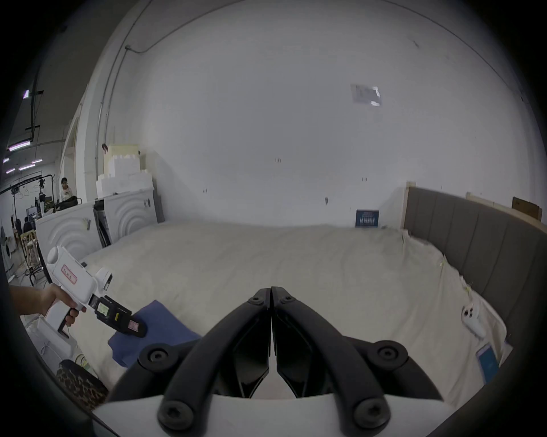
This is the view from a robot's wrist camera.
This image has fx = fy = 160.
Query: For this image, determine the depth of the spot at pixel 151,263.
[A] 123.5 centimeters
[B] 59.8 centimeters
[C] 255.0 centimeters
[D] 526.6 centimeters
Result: [B] 59.8 centimeters
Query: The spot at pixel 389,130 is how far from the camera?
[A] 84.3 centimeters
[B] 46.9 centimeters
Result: [A] 84.3 centimeters
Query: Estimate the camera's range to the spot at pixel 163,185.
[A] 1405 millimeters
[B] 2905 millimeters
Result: [A] 1405 millimeters
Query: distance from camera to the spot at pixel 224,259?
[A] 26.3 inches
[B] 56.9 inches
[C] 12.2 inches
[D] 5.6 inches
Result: [A] 26.3 inches
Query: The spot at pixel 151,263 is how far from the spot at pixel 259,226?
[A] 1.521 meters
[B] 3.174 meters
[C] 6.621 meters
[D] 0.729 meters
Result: [D] 0.729 meters
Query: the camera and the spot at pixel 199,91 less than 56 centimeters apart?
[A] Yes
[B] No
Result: [B] No
